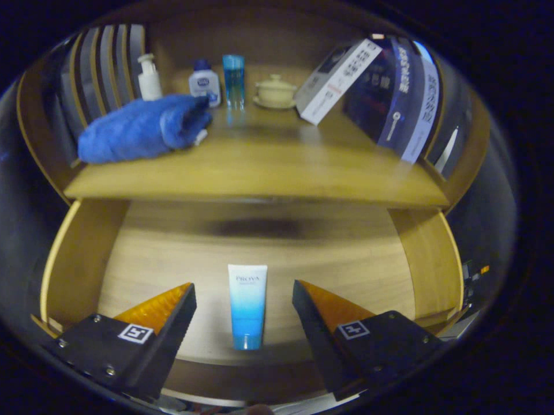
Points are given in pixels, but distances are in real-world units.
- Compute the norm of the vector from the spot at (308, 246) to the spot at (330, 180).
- 12 cm
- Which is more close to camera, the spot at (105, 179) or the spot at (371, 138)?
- the spot at (105, 179)
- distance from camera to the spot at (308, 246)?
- 26 cm
